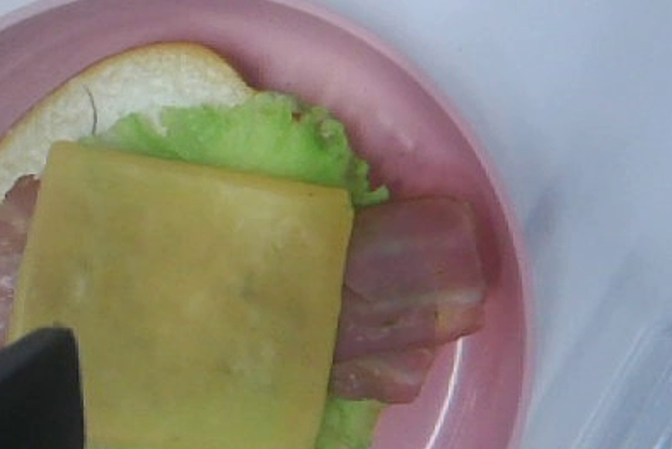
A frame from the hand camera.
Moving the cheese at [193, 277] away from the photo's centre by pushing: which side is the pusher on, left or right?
right
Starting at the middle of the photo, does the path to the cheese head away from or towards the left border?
towards
